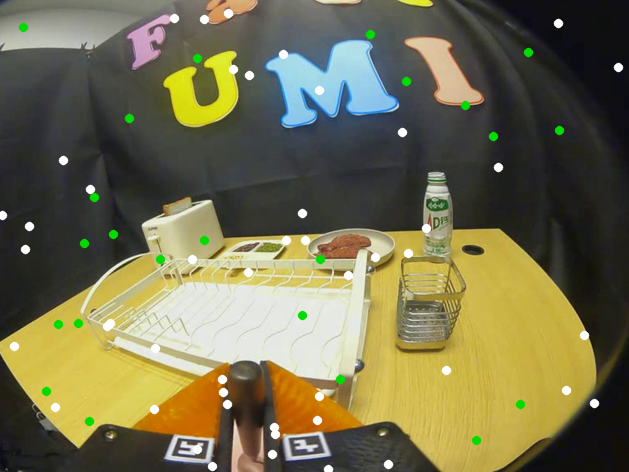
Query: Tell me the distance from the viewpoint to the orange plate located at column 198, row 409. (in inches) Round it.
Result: 3
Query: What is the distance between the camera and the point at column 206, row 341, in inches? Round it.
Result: 13
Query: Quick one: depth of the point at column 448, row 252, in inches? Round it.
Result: 20
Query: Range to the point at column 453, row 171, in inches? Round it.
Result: 28
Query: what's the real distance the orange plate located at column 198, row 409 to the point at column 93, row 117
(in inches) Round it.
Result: 54
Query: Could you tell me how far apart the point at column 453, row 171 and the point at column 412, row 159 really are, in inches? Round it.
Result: 5
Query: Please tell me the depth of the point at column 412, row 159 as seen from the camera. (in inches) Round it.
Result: 28
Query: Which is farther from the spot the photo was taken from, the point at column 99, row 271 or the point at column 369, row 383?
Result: point at column 99, row 271
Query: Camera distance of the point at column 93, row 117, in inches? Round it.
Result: 32
